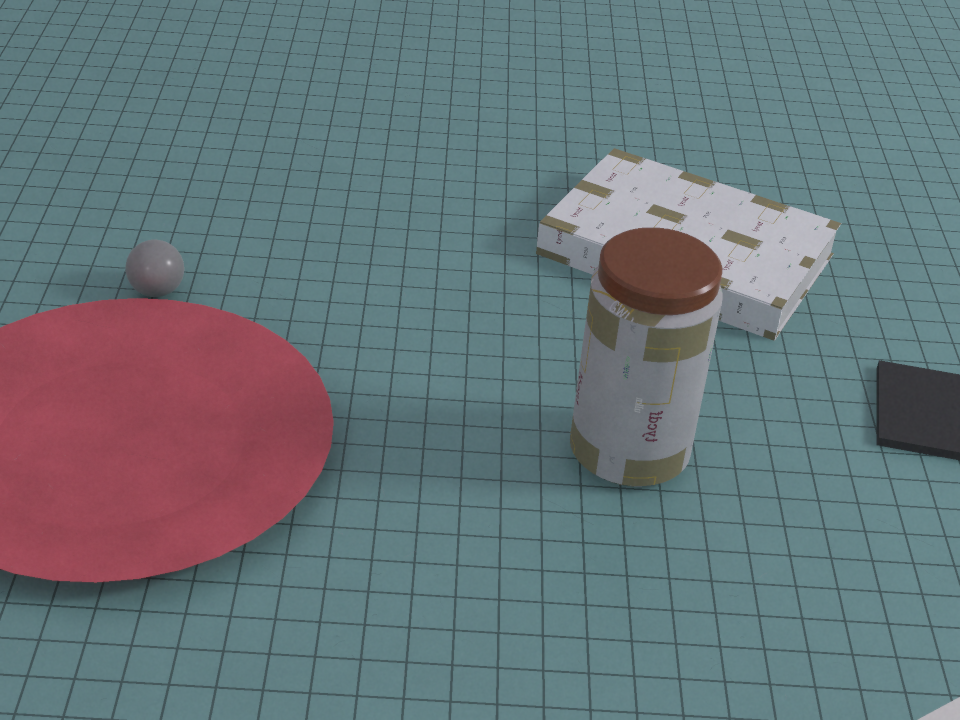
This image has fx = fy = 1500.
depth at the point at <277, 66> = 1320 mm
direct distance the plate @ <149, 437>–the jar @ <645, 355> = 310 mm
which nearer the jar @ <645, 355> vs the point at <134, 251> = the jar @ <645, 355>
